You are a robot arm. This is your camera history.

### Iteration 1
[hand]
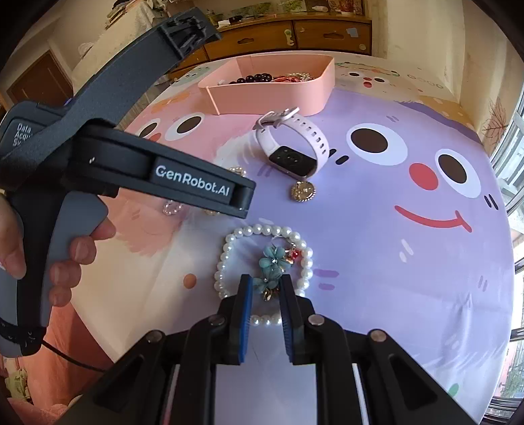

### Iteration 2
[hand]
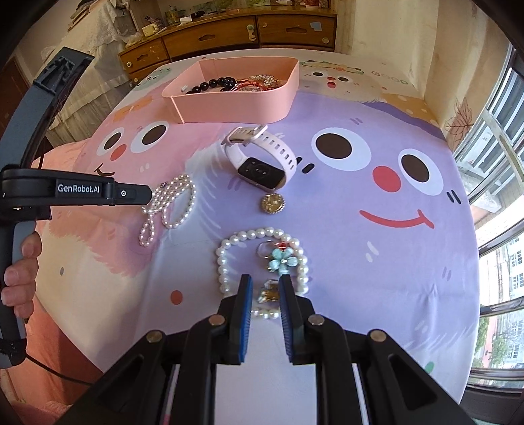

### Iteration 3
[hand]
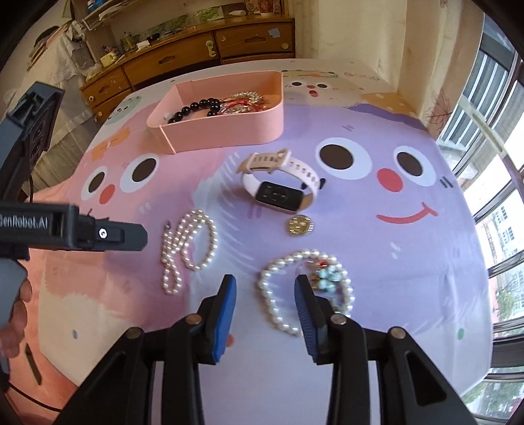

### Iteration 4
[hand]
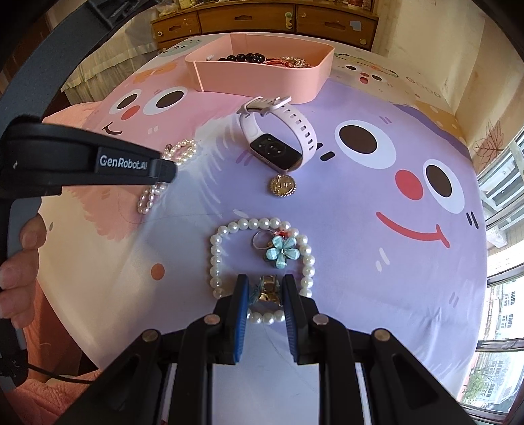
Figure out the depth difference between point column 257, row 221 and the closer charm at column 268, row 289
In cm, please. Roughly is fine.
2

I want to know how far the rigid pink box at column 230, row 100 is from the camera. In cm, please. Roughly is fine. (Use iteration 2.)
21

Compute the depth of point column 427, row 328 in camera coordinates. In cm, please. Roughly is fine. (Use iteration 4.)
10

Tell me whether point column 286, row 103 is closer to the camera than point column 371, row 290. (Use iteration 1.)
No

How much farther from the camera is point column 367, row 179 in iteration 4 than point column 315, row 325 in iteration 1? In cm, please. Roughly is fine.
9

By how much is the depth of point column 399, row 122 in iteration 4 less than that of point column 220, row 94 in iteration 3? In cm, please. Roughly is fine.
10

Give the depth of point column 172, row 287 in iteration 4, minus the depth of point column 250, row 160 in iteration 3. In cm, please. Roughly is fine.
-3

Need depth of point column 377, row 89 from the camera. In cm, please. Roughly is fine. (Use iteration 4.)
23

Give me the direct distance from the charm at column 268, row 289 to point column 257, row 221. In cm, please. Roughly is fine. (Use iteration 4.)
5

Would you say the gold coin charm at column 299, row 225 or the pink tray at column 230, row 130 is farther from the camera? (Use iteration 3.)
pink tray

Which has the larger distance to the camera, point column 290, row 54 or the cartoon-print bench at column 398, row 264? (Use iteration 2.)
point column 290, row 54

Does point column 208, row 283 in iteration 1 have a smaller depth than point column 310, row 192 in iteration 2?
Yes

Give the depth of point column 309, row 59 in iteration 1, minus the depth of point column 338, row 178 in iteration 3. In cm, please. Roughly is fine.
5

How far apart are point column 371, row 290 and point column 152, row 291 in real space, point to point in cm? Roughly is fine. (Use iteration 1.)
18

